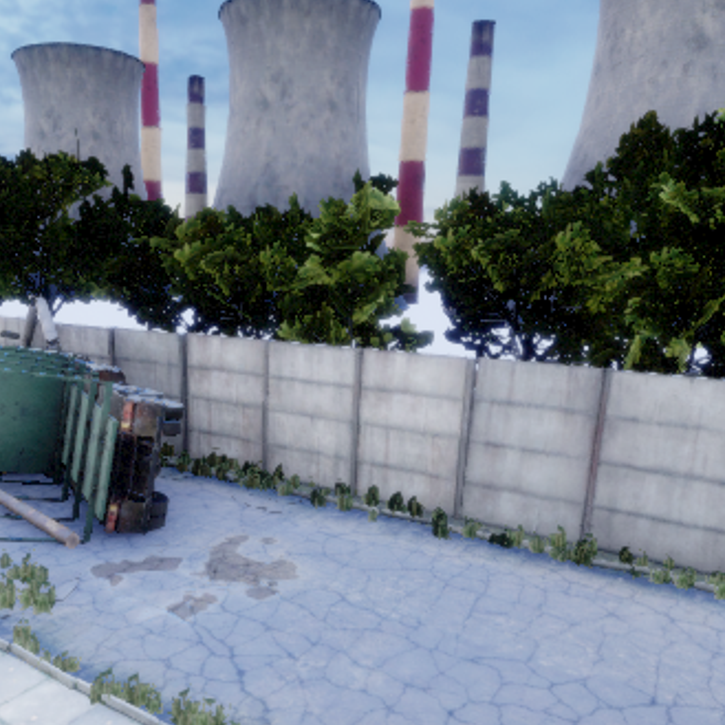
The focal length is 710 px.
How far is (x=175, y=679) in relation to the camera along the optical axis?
903 centimetres

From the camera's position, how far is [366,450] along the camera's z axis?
57.5 ft

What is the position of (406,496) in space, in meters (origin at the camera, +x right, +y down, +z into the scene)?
(1.00, 3.35, 17.11)

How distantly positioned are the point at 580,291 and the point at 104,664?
14918 mm

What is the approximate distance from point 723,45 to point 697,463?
80.8 m

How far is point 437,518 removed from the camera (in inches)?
599

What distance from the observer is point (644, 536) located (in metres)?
14.7

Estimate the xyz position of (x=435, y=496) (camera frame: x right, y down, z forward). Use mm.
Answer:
(1642, 3266, 16763)

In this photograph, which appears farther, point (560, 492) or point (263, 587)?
point (560, 492)

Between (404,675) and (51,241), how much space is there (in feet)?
73.1

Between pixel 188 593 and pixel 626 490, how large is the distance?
8962 millimetres

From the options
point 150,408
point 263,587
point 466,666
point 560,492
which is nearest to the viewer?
point 466,666

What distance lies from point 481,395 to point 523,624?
589 centimetres

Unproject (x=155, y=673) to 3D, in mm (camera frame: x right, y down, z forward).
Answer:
(-2895, 4371, 9141)

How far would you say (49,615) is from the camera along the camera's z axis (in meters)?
10.5

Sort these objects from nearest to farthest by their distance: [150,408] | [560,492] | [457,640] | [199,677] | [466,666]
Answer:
1. [199,677]
2. [466,666]
3. [457,640]
4. [150,408]
5. [560,492]

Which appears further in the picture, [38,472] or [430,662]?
[38,472]

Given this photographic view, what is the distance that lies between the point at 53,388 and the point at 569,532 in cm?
1308

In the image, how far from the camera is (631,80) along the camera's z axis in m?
85.8

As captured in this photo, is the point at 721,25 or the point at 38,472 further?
the point at 721,25

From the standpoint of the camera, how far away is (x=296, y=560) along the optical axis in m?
13.4

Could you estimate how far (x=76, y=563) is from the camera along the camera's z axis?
1254 cm

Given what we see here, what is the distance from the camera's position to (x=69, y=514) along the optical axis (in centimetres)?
1511
